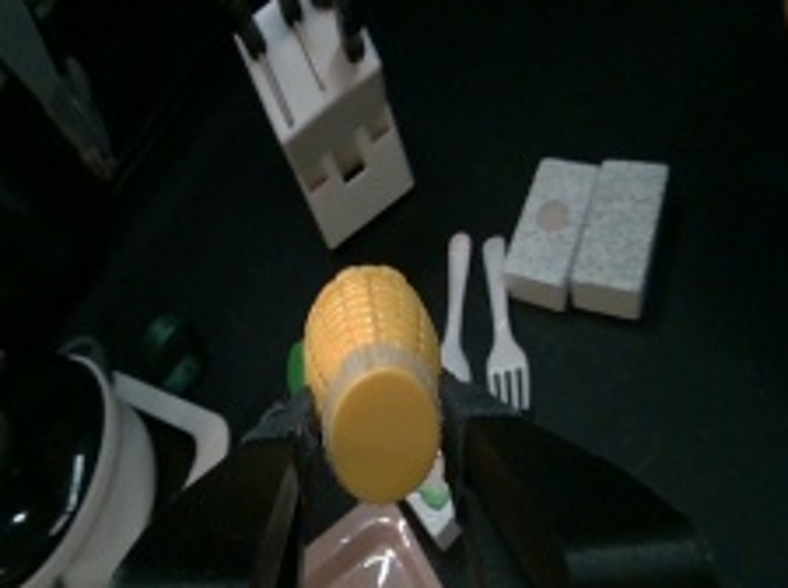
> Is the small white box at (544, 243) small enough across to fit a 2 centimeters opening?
Nope.
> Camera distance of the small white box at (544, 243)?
328 millimeters.
